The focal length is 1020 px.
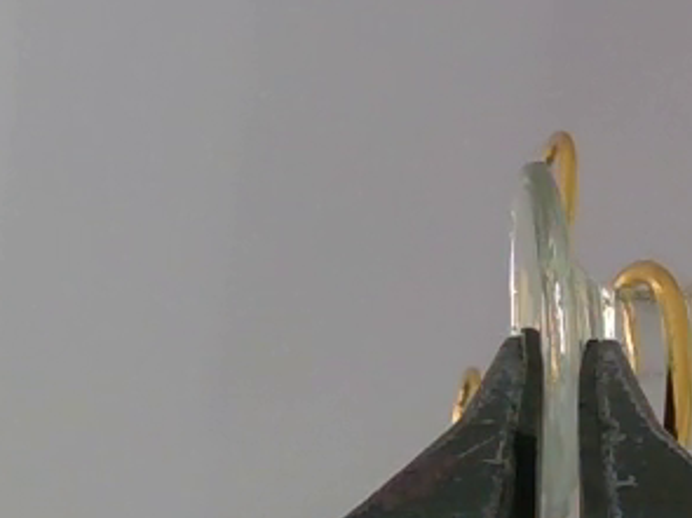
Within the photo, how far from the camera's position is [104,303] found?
2.228ft

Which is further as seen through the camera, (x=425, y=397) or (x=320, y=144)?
(x=425, y=397)

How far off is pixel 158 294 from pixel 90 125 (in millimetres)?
110

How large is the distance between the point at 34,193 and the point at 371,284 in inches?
8.10

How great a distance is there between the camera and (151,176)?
2.146ft

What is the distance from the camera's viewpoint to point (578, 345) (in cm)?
13.2

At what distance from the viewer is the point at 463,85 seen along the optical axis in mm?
631

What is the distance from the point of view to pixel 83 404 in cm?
69.9

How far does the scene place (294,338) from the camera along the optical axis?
2.241ft

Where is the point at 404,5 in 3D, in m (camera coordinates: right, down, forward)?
(0.036, -0.153, 0.619)

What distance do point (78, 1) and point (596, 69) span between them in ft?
1.006

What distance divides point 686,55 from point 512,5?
0.384 ft

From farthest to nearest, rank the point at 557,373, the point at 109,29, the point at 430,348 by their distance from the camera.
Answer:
the point at 430,348 → the point at 109,29 → the point at 557,373

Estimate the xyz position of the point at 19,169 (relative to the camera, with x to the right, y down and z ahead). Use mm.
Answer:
(-185, -54, 655)

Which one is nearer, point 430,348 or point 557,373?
point 557,373

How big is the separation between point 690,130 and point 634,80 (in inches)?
2.00

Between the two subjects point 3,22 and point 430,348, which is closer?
point 3,22

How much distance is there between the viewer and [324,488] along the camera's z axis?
0.714 meters

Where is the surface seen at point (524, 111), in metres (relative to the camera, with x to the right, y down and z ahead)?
(0.113, -0.093, 0.634)

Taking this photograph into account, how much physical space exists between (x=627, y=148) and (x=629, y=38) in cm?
7.2

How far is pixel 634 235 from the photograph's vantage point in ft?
2.152

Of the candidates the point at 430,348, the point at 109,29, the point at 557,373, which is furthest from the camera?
the point at 430,348

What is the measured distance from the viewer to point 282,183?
0.653 metres
